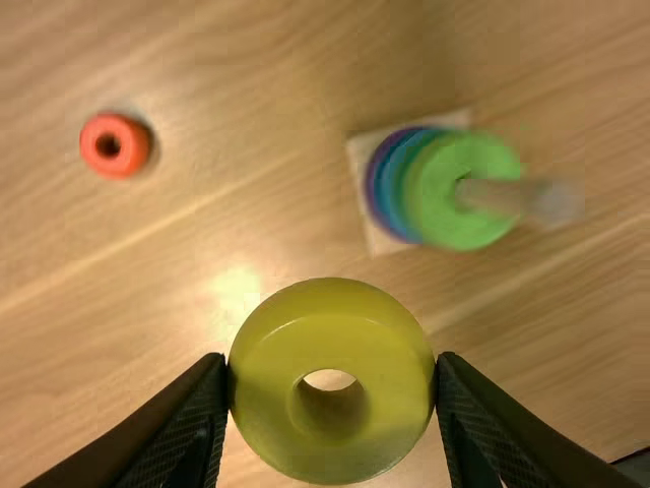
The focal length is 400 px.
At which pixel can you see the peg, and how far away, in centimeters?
[497, 198], 13.2 centimeters

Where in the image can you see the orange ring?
[116,143]

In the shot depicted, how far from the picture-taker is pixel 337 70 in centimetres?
27.6

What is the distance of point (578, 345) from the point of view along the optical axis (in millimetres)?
315

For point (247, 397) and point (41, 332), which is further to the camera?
point (41, 332)

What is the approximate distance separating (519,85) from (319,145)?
0.149 m

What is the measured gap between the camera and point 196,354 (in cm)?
31.0

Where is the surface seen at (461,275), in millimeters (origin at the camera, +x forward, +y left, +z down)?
(303, -102, 25)

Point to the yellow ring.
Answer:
(271, 346)

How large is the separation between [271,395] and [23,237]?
299mm

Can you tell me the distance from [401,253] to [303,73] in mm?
147

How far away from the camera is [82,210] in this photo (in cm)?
28.9

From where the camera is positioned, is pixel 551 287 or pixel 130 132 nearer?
pixel 130 132

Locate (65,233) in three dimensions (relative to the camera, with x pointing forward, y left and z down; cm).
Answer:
(29.1, 19.4, -0.6)

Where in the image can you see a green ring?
[447, 220]

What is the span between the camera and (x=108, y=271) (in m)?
0.297

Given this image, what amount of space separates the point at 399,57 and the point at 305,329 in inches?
9.78

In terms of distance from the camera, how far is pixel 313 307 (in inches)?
3.28

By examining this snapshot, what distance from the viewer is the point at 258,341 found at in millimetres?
84

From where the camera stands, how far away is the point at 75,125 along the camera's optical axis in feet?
0.911

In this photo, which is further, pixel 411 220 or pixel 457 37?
pixel 457 37
